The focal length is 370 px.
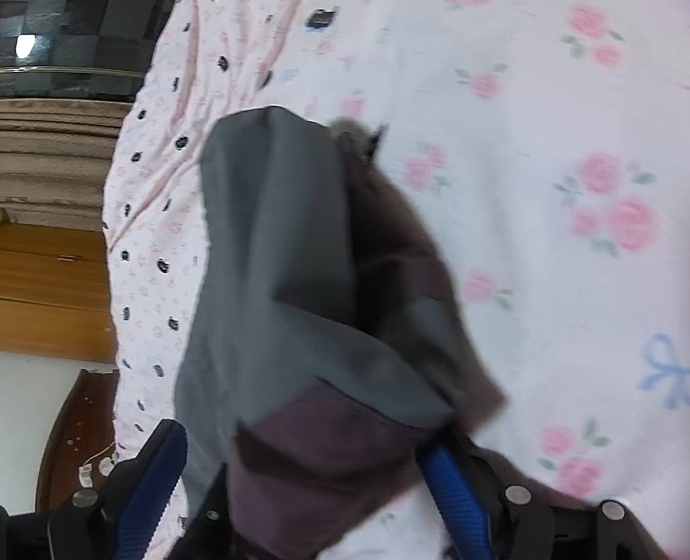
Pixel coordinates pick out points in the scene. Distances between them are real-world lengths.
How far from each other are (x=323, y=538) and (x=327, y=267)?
103mm

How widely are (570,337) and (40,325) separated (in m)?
1.99

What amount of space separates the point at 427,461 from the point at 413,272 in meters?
0.05

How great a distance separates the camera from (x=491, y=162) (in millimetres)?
97

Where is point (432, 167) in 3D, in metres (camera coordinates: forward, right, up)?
(0.119, 0.030, 0.039)

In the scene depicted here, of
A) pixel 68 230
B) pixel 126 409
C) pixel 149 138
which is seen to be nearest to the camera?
pixel 149 138

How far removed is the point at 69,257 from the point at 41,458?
1068 mm

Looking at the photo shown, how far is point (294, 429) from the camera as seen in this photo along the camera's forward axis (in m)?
0.09

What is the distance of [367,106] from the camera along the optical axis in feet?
0.54

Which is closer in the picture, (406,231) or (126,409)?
(406,231)

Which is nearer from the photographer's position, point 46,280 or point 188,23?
point 188,23

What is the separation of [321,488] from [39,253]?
7.027 ft

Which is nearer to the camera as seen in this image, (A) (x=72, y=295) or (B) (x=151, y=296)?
(B) (x=151, y=296)

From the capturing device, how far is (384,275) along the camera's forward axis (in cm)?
11.1

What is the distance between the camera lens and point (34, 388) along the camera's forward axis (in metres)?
1.31

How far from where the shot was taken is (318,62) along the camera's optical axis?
0.23 meters

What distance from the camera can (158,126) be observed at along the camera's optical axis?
60.9cm

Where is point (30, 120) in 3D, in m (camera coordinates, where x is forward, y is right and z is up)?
(1.233, -1.557, 0.912)

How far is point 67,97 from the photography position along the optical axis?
4.324 ft

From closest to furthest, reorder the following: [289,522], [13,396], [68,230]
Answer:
1. [289,522]
2. [13,396]
3. [68,230]

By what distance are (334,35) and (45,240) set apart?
2.17 metres

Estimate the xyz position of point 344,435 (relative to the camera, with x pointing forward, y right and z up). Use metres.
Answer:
(0.086, 0.000, -0.039)

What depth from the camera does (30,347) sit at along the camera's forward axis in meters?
1.38
